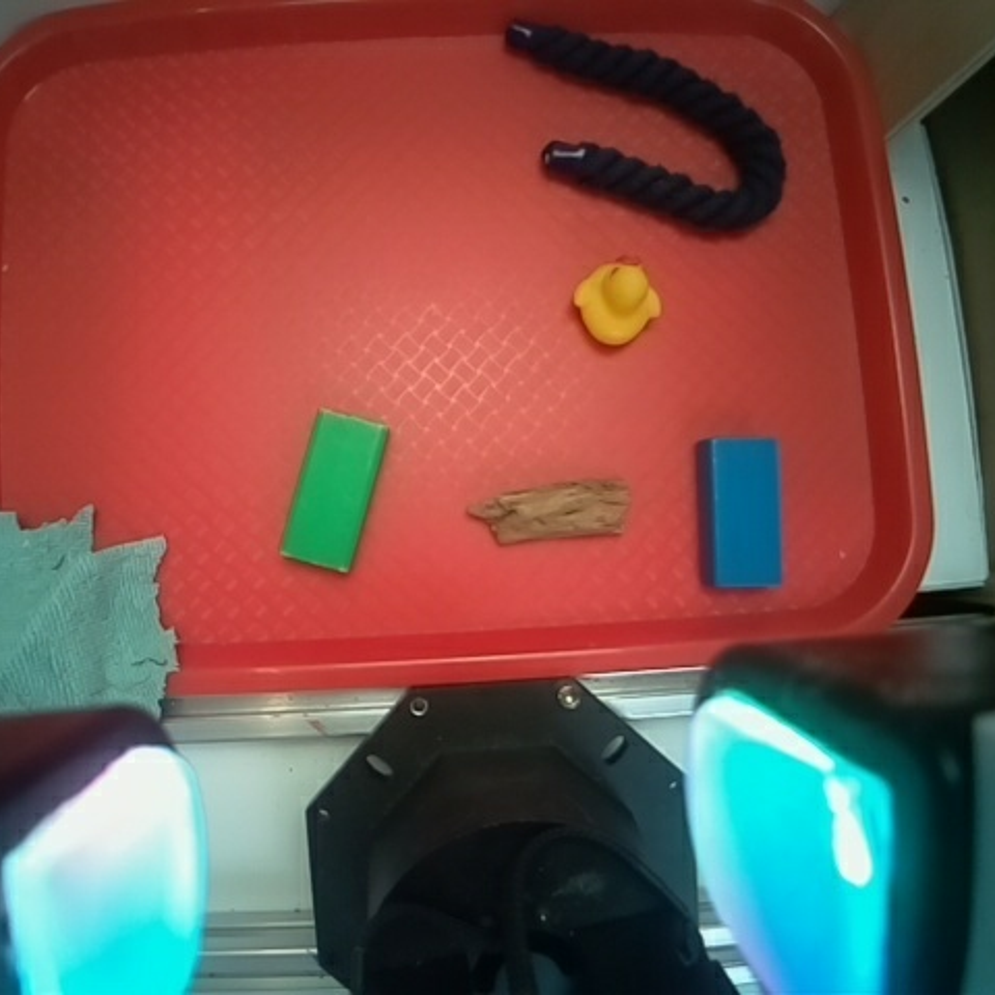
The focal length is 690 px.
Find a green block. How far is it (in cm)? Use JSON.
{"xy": [334, 490], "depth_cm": 26.3}
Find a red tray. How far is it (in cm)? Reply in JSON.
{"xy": [152, 251], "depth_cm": 27.8}
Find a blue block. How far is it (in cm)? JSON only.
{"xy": [741, 510], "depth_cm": 27.0}
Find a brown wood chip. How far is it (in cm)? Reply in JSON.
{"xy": [552, 510], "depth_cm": 26.5}
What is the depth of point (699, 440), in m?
0.28
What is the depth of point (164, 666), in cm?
26.2
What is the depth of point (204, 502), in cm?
27.3
